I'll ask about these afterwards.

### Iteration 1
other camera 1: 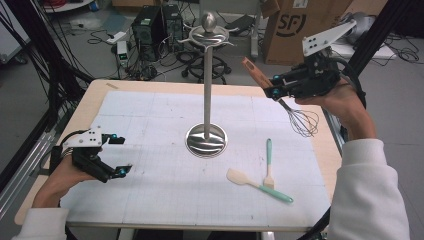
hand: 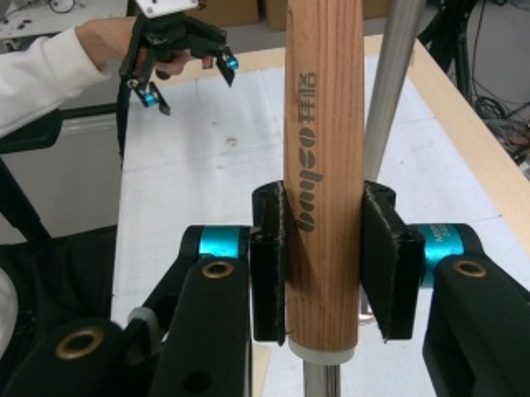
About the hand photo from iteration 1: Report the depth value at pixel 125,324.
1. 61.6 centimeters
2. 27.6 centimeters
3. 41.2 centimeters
3

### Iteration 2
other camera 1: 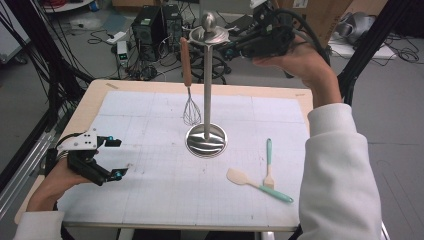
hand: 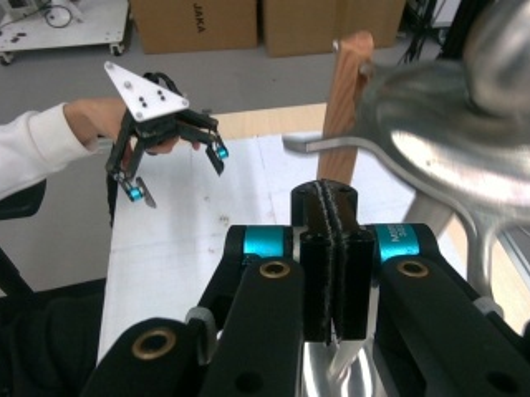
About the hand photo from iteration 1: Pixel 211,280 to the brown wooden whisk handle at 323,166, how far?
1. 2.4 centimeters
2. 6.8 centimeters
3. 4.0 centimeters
3

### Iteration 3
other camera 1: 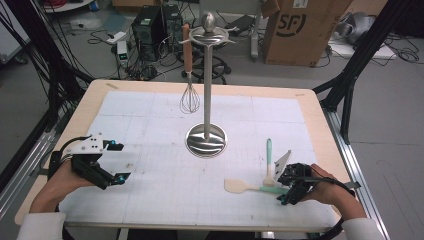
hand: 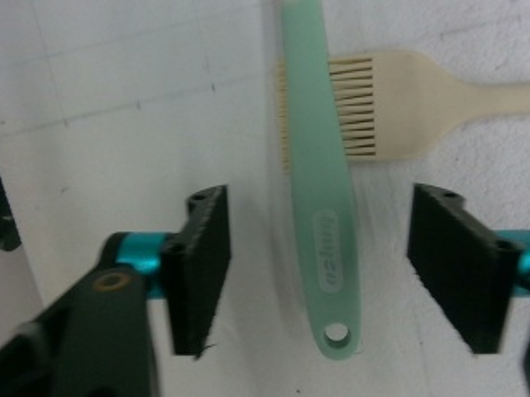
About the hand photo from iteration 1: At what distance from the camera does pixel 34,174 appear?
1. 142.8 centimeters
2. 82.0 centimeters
1
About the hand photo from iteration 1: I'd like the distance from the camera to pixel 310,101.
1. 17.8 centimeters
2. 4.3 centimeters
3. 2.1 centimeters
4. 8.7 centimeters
4
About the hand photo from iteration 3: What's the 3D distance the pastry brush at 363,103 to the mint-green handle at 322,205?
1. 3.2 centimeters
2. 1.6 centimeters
1
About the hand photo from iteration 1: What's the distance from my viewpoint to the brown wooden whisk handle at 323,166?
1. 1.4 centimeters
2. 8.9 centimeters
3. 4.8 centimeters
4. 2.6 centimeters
2
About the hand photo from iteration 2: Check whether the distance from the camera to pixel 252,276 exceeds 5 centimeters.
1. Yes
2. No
1
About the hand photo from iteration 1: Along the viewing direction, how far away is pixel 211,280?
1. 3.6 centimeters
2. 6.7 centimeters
2
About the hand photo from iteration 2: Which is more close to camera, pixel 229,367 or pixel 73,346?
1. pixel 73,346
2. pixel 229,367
2
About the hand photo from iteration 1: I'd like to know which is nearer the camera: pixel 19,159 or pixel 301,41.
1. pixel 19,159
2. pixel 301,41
2
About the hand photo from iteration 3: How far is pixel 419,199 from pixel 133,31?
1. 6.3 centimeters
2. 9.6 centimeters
2
